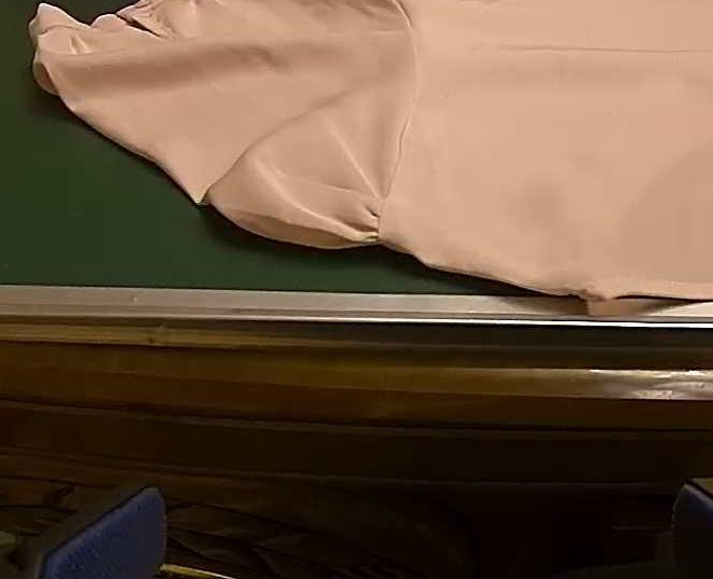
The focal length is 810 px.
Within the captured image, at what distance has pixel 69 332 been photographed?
0.284 m

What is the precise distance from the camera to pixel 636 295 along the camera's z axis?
10.26 inches

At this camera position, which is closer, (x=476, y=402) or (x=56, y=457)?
(x=476, y=402)

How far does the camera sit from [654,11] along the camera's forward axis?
40.8 cm

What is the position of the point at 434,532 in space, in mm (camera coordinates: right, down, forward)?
(38, 122, 387)

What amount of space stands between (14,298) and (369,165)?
0.149 meters

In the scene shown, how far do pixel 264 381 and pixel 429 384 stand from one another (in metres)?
0.059

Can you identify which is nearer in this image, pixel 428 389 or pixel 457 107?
pixel 428 389

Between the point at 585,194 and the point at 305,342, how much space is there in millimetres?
122

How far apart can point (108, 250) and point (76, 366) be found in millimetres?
47

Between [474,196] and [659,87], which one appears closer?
[474,196]

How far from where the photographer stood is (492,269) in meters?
0.271

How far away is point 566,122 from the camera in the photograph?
33.4cm

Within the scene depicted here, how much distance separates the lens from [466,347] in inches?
10.61

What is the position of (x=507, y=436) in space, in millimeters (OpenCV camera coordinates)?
(56, 55, 293)

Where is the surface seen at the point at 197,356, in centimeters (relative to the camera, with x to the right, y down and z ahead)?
(-5.7, 2.4, 28.3)

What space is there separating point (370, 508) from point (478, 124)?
0.617ft

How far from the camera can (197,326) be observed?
10.93 inches

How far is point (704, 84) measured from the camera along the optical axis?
35.0 centimetres

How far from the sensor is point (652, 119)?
1.093ft

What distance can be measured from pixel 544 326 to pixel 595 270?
0.029 metres
